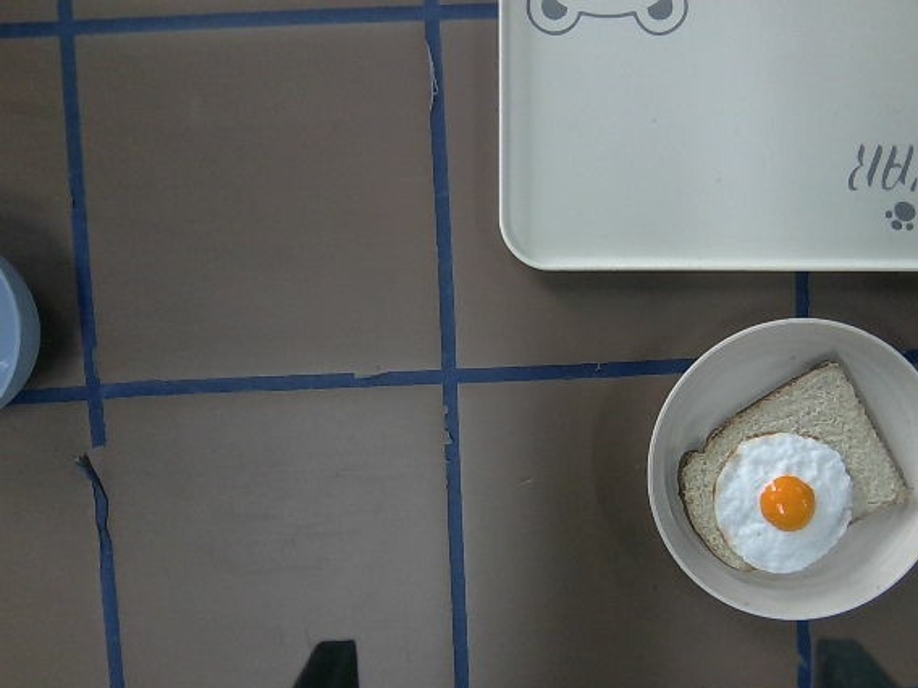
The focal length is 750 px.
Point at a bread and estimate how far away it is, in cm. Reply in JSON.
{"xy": [816, 404], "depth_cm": 49.1}
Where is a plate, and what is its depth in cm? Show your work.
Pixel: (745, 367)
Edges: (799, 318), (799, 619)
Size in the image = 619 - 318 = 301 px
Actual size ≈ 19.8 cm
Depth = focal length * actual size / size in the image = 750 * 19.8 / 301 = 49.3 cm
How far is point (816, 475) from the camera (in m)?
0.48
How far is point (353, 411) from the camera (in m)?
0.51
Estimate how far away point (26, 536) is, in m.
0.51
